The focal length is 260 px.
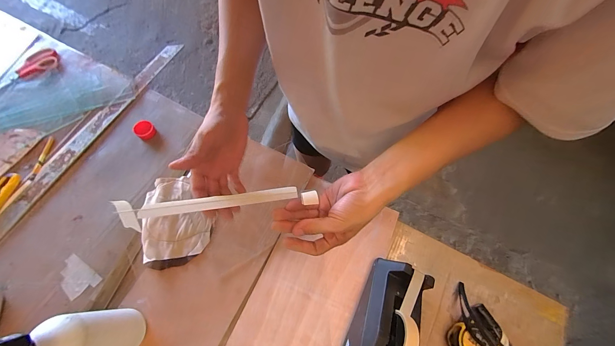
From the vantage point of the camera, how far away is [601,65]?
20.1 cm

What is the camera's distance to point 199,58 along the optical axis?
5.702 feet

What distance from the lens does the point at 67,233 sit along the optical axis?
49.5cm

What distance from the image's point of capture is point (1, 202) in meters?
0.51

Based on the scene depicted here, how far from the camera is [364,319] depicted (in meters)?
0.41

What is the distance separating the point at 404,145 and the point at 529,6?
18.0 centimetres

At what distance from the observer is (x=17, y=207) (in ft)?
1.67

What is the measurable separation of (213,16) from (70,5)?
109.4 centimetres

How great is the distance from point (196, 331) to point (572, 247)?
5.612 ft

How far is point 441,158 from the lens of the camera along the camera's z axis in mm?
323

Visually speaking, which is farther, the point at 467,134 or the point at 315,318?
the point at 315,318

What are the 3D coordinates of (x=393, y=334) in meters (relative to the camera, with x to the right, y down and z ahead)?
(0.121, 0.227, 0.366)

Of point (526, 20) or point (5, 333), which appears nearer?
point (526, 20)

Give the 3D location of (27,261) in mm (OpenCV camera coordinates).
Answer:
(-508, 160, 473)

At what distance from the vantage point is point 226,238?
49.5cm

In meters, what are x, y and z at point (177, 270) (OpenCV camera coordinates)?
(-0.233, 0.174, 0.467)

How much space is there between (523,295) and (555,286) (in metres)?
1.08

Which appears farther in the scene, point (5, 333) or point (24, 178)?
point (24, 178)

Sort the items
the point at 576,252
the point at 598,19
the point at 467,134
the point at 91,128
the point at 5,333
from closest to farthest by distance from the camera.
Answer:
the point at 598,19 < the point at 467,134 < the point at 5,333 < the point at 91,128 < the point at 576,252

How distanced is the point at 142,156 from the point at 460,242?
1372 millimetres

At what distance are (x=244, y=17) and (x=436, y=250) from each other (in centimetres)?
52.2

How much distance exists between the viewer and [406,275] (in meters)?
0.41

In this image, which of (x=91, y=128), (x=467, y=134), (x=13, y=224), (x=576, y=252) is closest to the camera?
(x=467, y=134)
